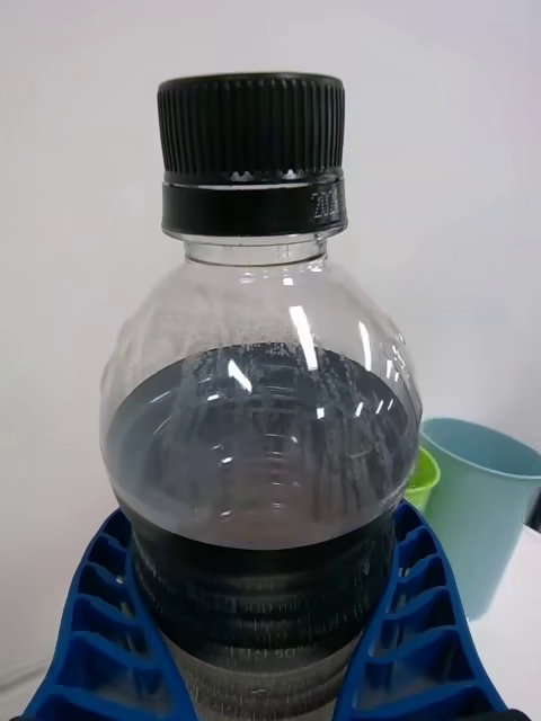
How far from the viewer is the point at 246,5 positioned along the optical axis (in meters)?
0.337

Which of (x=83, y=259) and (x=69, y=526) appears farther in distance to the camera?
(x=69, y=526)

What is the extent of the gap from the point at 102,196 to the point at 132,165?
33 mm

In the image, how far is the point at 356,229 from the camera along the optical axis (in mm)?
482

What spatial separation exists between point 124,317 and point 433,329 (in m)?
0.441

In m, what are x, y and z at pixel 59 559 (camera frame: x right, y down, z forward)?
(-0.188, 0.176, 0.393)

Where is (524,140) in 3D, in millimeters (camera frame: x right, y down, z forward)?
(355, -309, 608)

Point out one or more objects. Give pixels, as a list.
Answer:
- bottle [257,451]

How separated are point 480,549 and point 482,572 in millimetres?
39

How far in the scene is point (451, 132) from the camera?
522 millimetres

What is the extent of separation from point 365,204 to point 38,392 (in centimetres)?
37.0

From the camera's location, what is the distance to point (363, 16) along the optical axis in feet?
1.321

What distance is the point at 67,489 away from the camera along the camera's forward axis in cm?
37.6

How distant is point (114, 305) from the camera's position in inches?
13.77

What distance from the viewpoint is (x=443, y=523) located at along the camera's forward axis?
0.544 meters

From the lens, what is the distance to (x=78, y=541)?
398 mm

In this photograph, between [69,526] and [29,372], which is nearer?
[29,372]

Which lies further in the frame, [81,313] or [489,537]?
[489,537]
